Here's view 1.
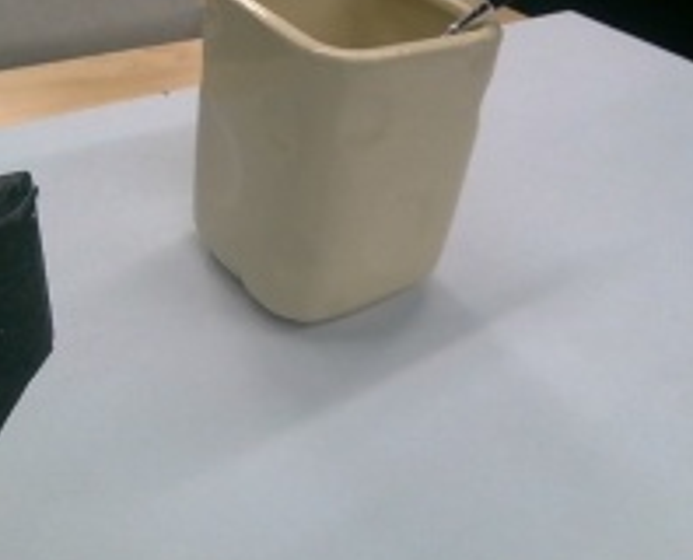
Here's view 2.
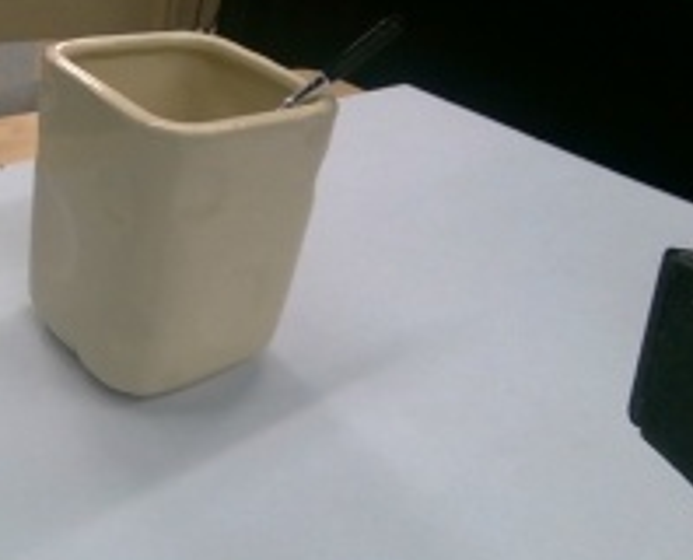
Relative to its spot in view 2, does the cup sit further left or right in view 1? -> right
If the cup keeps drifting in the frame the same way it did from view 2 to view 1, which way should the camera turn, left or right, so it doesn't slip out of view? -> right
